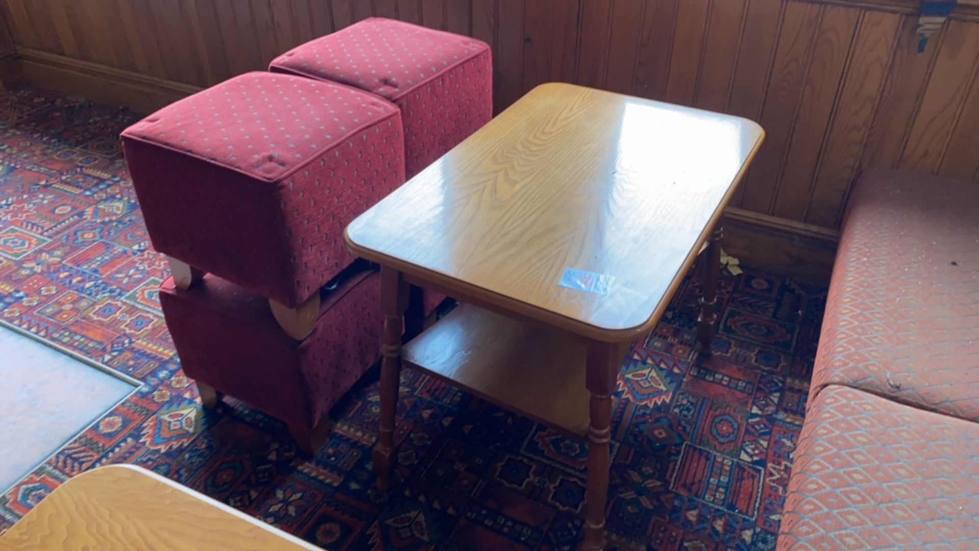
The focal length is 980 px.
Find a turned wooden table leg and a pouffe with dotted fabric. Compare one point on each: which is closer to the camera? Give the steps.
Turned wooden table leg: at (389, 369), depth ≈ 188.4 cm
Pouffe with dotted fabric: at (265, 178), depth ≈ 170.0 cm
Comparison: 170.0 < 188.4
Closer: pouffe with dotted fabric
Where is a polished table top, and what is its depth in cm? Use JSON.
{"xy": [566, 207], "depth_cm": 177.4}
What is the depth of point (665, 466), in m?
2.033
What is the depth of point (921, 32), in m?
2.155
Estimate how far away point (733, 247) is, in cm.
266.0
